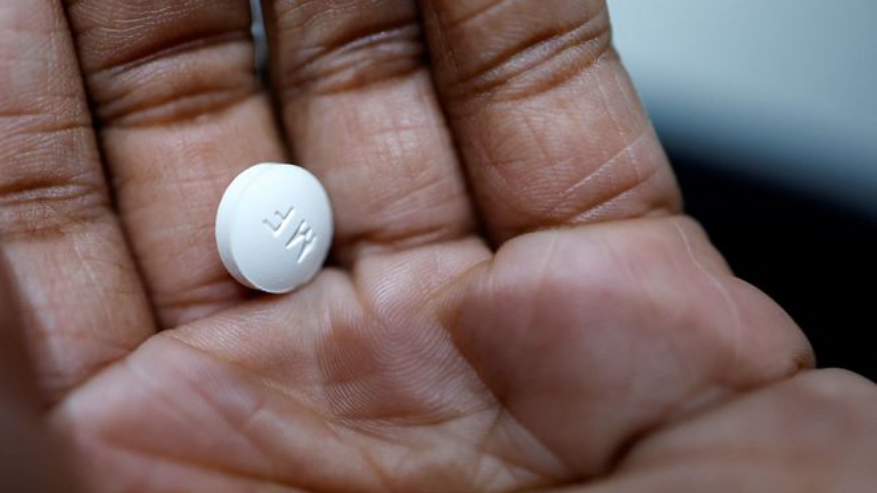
Q1. Jaw opening for the white pill at (274, 227), in centimeters? Number only.
A1. 1.1

